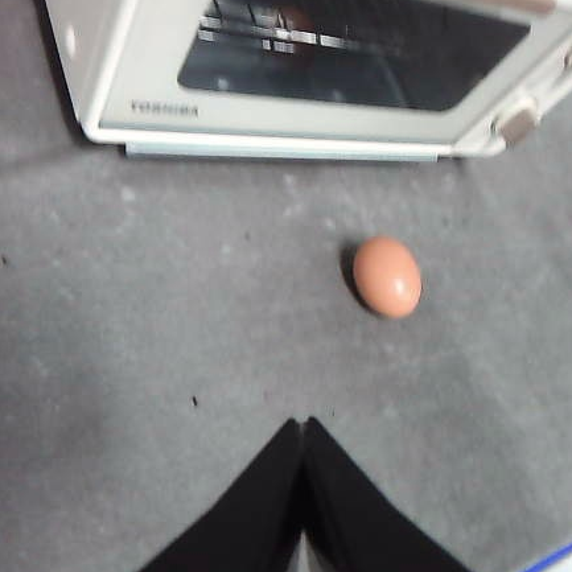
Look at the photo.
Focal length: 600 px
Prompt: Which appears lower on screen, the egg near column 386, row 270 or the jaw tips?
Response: The jaw tips

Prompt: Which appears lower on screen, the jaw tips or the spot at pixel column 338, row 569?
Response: The spot at pixel column 338, row 569

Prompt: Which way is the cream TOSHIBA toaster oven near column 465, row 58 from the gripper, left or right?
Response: Right

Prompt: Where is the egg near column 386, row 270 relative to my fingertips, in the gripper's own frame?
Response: Right 5.7 centimetres, down 6.2 centimetres and forward 28.9 centimetres

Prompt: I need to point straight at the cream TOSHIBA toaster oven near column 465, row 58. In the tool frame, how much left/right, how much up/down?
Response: Right 10.7 centimetres and up 7.5 centimetres

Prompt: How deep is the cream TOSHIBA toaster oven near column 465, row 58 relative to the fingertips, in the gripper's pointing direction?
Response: 32.6 centimetres

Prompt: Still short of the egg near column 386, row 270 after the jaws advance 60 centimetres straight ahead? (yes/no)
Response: No

